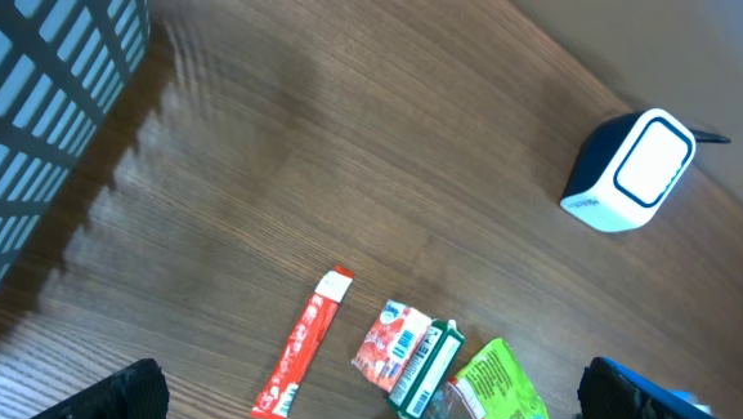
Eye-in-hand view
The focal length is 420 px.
Suppose the camera faces due south. Is the long red packet at (273,404) on the west or east side of the snack packet at (398,329)? Answer: east
Would nudging the long red packet at (273,404) rightward in the camera's view give it more room from the snack packet at (398,329)? Answer: no
